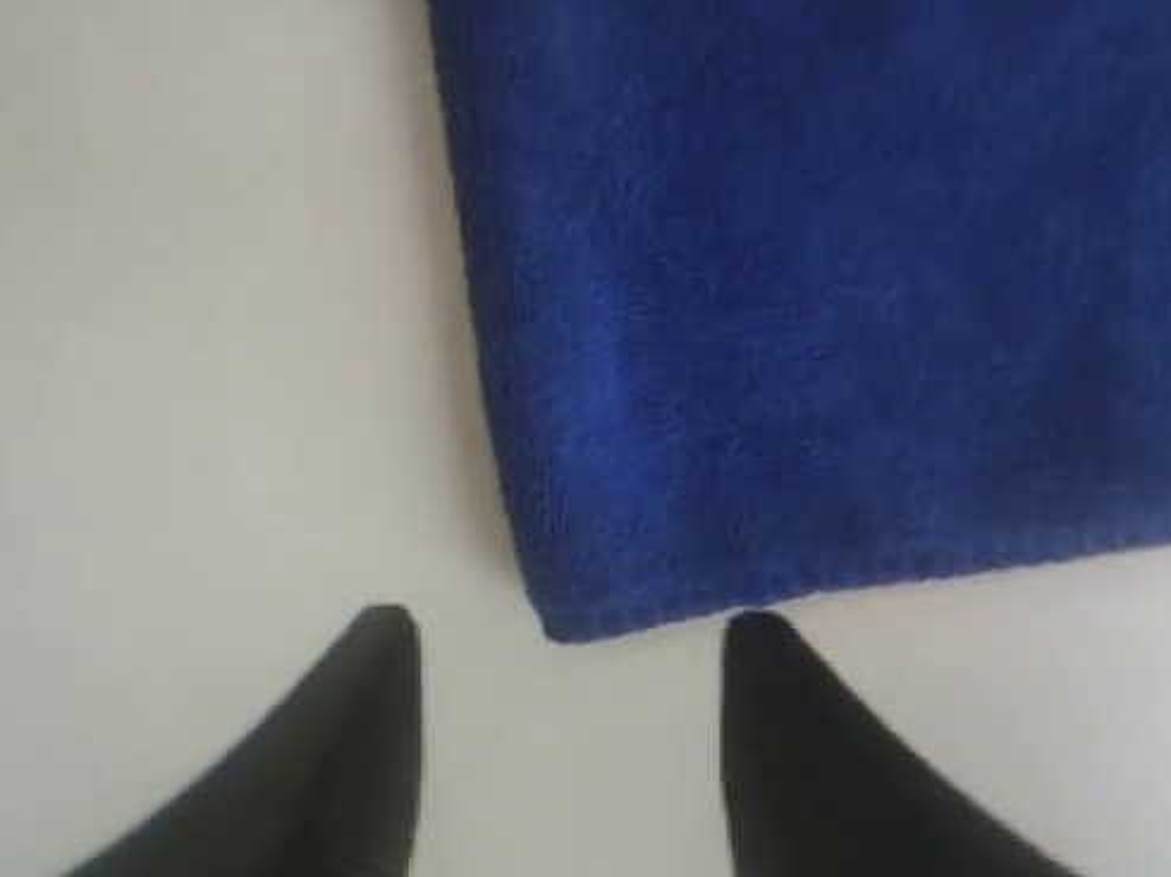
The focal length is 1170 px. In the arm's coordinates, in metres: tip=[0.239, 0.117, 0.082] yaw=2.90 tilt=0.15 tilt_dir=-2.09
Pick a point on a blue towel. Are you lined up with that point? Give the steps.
Blue towel: pixel (897, 192)
Going straight down, the gripper lands at: (539, 482)
Gap right in the image: about 0.058 m
Gap up in the image: about 0.048 m
Image right, in the arm's axes = (cos(yaw), sin(yaw)) = (cos(2.90), sin(2.90)) = (-0.971, 0.239)
Image up, in the arm's axes = (-sin(yaw), cos(yaw)) = (-0.239, -0.971)
Move = gap right * image right + gap up * image up = 0.058 * (-0.971, 0.239) + 0.048 * (-0.239, -0.971) = (-0.068, -0.033) m
New position = tip + move = (0.239, 0.117) + (-0.068, -0.033) = (0.171, 0.084) m
Distance to move = sqrt((-0.068)^2 + (-0.033)^2) = 0.076 m
Lined up (within 0.02 m)? 0.076 >= 0.02, so no
